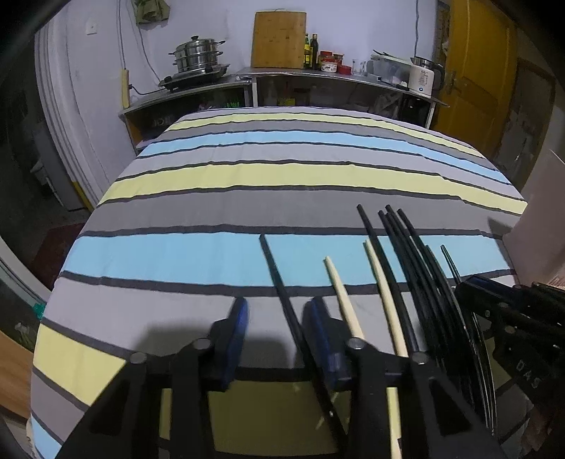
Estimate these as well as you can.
What's the depth to the single black chopstick at [279, 282]?
About 136 mm
What's the depth to point [439, 288]?
About 129 mm
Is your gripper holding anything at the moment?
No, the gripper doesn't appear to be holding anything.
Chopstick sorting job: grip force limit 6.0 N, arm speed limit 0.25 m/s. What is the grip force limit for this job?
6.0 N
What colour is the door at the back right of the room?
Yellowish brown
Which is the far one, point [176, 73] or point [338, 270]?
Point [176, 73]
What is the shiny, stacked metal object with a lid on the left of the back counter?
It is a metal cooking pot, like a steamer.
Report the depth value at the striped cloth at [268, 198].
About 187 mm
